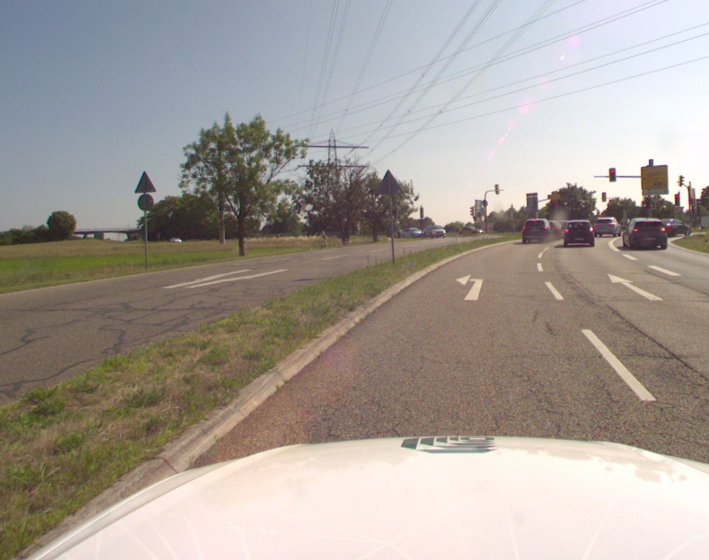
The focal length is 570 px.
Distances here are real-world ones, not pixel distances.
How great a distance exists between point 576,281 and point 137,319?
946 cm

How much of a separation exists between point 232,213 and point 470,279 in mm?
18250

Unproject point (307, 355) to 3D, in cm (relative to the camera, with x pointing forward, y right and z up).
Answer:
(654, -47, -80)

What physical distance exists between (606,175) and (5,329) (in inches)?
2115

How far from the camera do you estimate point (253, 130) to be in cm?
2835

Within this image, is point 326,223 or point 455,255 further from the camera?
point 326,223

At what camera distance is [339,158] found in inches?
1585

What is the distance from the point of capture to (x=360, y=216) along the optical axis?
144 ft

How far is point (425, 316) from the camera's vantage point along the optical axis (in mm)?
8785

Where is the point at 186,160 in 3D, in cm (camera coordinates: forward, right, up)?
(2900, -797, 586)

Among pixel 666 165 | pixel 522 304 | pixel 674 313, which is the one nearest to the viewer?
pixel 674 313

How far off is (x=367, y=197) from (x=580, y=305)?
1522 inches

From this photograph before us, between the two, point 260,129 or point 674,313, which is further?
point 260,129

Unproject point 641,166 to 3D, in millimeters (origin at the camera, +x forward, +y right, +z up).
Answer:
(50021, 27429, 10591)

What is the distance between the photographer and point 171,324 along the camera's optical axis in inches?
361

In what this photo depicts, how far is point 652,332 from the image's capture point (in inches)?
280

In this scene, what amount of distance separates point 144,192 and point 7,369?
1478cm

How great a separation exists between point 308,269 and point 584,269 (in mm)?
8588

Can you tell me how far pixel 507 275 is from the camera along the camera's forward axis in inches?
587

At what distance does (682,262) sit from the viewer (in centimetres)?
1695

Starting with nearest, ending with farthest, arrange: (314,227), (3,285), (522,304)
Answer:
(522,304) < (3,285) < (314,227)

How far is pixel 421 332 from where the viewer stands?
780cm

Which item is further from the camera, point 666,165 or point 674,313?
point 666,165
